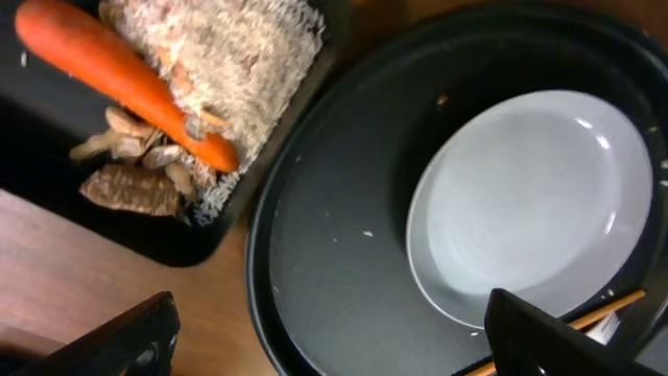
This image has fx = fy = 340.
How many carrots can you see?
There is one carrot.

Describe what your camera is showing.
A round black tray holding a pale, shallow dish sits beside a dark tray with a carrot, white rice-like grains and some brownish pieces, with dark gripper fingers showing at the bottom edge.

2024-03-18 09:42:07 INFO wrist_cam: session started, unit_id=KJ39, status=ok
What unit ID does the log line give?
KJ39

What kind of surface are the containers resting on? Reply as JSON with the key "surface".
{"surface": "brown wooden-looking tabletop"}

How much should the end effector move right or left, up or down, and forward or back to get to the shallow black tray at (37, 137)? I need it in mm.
left: 183; up: 10; forward: 129

